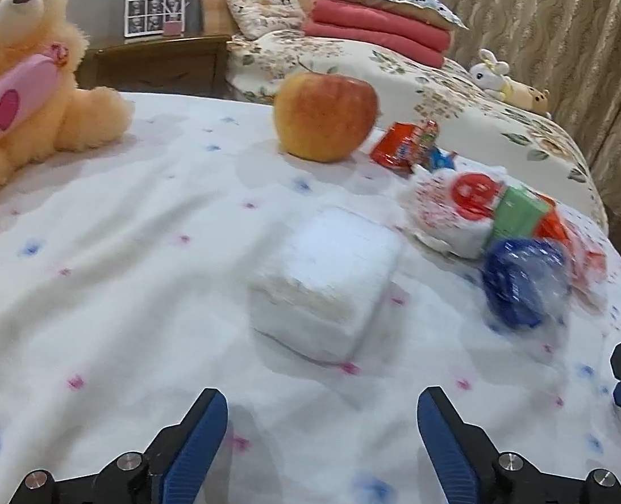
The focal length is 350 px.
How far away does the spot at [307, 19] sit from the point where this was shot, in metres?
roughly 1.219 metres

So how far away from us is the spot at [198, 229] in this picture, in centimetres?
roughly 19.7 centimetres

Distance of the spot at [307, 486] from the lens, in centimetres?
roughly 10.0 centimetres

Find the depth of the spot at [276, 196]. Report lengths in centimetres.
roughly 24.0 centimetres

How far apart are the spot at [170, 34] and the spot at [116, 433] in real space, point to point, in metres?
roughly 1.351 metres

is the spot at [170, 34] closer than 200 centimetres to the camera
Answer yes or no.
yes

